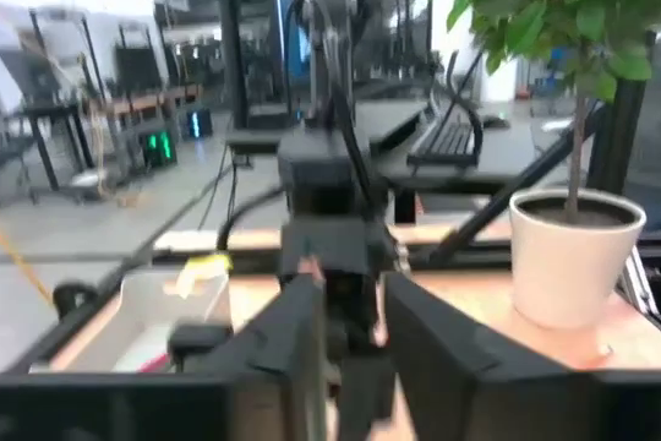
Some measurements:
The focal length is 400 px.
If the gripper were to line up with the white pot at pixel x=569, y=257, would it shift left or right? Right
Compute the distance along the gripper's forward axis from the finger tips to the white pot. Give it in cm. 29.0 centimetres
